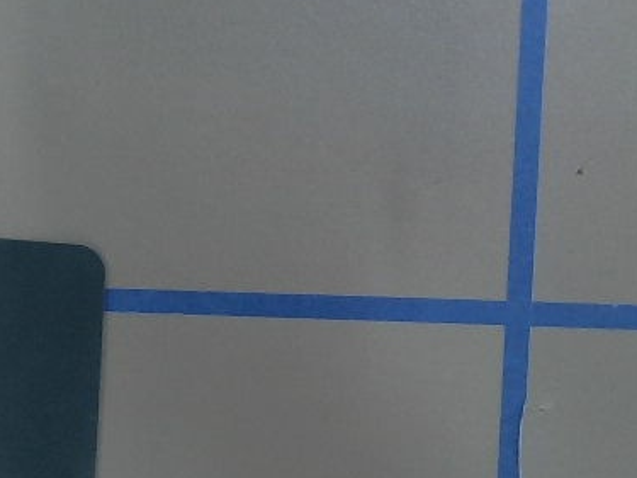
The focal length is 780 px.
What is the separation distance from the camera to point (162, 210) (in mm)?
324

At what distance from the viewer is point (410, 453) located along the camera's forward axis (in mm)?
318

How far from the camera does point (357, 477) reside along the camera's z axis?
1.048ft

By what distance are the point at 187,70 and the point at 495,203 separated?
135mm

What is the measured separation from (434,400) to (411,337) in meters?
0.027

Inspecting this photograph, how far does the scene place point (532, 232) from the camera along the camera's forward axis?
314 mm

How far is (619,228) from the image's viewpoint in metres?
0.312

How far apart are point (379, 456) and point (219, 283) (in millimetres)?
97

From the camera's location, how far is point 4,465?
32.9 cm

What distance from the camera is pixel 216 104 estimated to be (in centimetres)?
32.2

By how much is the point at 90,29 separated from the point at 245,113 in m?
0.072

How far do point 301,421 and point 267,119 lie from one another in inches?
4.88

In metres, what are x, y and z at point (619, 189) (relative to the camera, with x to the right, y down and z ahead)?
(0.119, -0.019, 0.312)

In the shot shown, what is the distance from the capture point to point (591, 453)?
0.313m

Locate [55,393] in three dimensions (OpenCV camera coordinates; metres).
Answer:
(-0.111, 0.065, 0.327)

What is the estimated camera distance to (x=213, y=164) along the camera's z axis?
32.2 centimetres

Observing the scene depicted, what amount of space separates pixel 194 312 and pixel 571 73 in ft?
0.585

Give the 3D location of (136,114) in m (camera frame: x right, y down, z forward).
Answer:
(-0.074, -0.050, 0.324)
